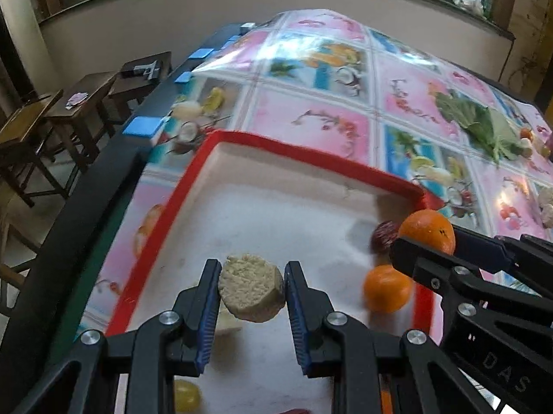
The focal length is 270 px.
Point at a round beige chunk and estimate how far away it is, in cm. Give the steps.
Pixel: (250, 285)
Endpoints: (218, 281), (283, 294)
Size in pixels = √((283 - 218)² + (294 - 281)²) = 66 px
True size ≈ 2.7 cm
Distance = focal length · true size / size in pixels = 270 · 2.7 / 66 = 11.0 cm
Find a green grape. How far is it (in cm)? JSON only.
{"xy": [187, 393], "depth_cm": 12.1}
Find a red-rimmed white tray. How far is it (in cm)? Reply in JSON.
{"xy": [252, 193], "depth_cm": 22.2}
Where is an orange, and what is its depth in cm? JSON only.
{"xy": [428, 227], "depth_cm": 12.6}
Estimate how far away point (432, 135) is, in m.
0.271
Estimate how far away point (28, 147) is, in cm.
84.6
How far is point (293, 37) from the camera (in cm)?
32.8
